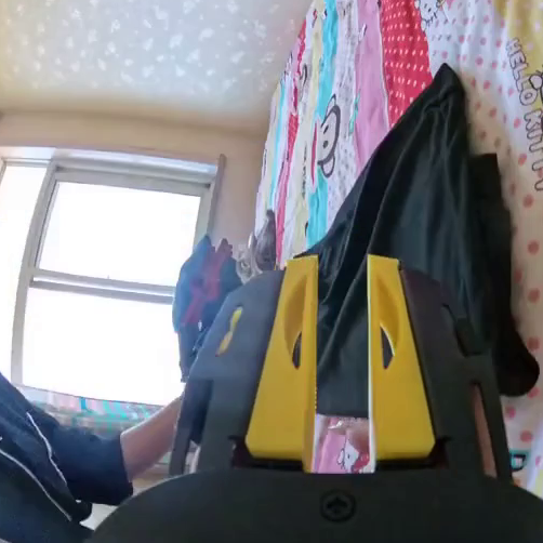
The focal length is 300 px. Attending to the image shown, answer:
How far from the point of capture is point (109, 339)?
70.51 inches

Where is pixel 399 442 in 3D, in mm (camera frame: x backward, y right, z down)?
(-56, 26, 38)

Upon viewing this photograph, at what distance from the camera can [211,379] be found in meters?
0.078

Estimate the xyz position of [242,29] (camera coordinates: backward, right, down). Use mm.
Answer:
(-1128, -184, -1073)

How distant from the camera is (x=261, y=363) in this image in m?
0.079

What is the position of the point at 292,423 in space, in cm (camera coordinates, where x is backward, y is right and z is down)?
(-6.5, 0.4, 3.5)

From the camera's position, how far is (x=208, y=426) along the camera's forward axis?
6.7 cm

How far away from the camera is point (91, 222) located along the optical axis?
1922mm

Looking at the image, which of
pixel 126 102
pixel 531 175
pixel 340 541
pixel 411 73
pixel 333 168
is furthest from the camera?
pixel 126 102

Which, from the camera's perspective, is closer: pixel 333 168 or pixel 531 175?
pixel 531 175

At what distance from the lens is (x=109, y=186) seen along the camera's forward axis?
1.951 meters

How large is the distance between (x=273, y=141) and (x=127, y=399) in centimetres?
168.8

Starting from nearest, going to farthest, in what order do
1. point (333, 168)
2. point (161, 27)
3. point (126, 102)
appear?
point (333, 168) → point (161, 27) → point (126, 102)

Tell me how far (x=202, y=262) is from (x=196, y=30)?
1086 mm

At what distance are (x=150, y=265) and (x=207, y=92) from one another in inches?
43.40

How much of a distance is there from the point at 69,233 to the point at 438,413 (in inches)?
92.26

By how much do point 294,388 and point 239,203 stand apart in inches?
71.59

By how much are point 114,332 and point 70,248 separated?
64.6 centimetres

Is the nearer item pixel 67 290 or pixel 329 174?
pixel 329 174

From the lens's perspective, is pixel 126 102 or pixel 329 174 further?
pixel 126 102

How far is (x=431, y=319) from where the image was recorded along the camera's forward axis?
0.079 meters

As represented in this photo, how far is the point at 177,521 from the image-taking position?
0.044 metres

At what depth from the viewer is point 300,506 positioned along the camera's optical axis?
44mm
